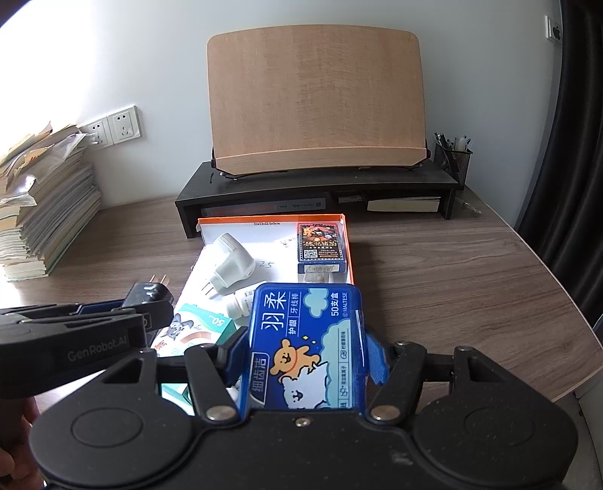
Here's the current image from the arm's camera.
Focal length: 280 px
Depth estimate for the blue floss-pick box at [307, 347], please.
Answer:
11.9 centimetres
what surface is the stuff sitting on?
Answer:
A brown wood-grain desk against a pale wall.
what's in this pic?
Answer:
A black gripper holds a blue box with cartoon animals in front of an orange-edged tray of small items, with a wooden stand on a black riser and a stack of papers behind.
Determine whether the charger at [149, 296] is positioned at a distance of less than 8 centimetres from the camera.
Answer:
Nope
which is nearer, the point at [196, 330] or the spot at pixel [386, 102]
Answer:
The point at [196, 330]
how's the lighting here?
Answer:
It's bright on the left, with the upper left corner washed out.
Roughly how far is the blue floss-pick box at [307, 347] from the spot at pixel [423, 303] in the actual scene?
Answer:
26.2 centimetres
